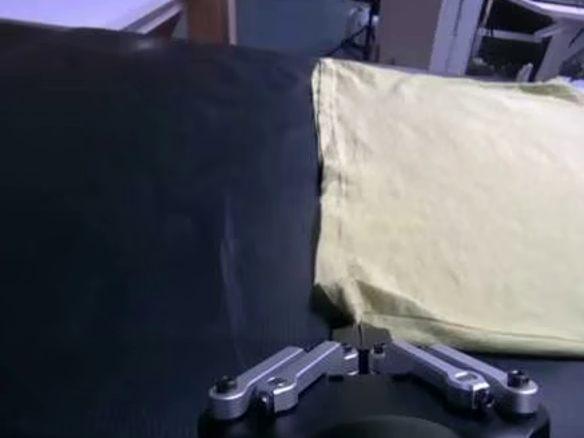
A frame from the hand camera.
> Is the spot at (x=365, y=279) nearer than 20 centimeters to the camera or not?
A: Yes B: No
B
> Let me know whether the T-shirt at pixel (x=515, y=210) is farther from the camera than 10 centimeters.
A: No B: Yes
B
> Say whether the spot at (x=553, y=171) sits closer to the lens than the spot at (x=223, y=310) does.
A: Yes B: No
B
